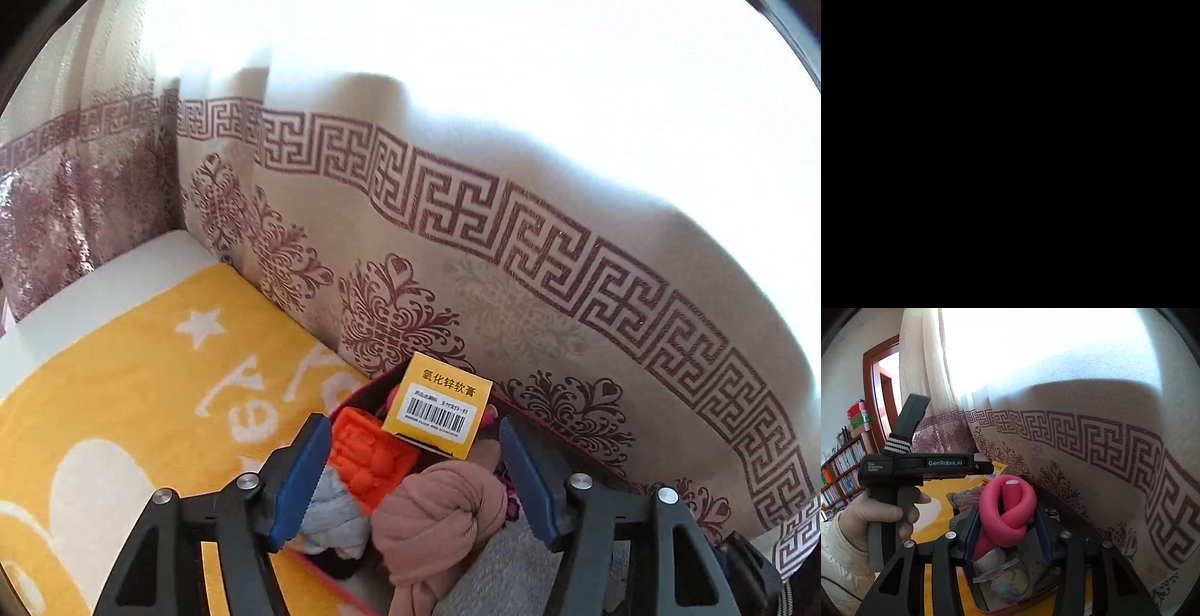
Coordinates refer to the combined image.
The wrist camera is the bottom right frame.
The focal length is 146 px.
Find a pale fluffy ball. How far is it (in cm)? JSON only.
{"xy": [1008, 585], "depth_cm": 12.8}
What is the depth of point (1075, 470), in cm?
16.2
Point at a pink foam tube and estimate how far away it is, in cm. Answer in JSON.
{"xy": [1008, 511], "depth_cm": 9.9}
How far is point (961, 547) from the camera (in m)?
0.069
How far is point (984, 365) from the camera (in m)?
0.266
